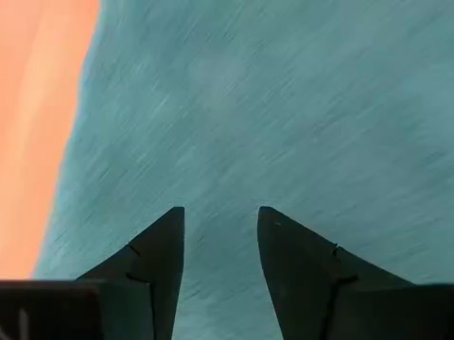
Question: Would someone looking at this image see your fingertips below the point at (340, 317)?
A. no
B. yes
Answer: A. no

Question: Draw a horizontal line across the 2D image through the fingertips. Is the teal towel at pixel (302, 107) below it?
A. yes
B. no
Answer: B. no

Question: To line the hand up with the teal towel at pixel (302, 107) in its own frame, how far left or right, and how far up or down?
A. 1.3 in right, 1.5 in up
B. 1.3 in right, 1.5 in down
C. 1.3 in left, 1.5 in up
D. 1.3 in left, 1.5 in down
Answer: A. 1.3 in right, 1.5 in up

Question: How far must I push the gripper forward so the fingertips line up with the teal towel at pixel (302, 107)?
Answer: 1.0 in

